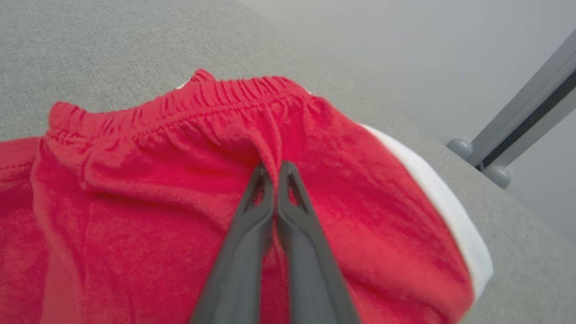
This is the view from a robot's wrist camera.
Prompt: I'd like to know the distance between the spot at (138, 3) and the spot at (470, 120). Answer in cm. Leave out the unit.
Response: 50.6

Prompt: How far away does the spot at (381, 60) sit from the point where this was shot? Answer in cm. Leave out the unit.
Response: 54.2

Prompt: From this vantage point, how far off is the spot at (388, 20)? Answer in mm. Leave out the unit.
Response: 506

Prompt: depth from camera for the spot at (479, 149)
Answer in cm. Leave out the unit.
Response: 49.1

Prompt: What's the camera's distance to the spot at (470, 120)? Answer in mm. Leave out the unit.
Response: 479

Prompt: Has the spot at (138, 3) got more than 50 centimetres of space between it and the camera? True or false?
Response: False.

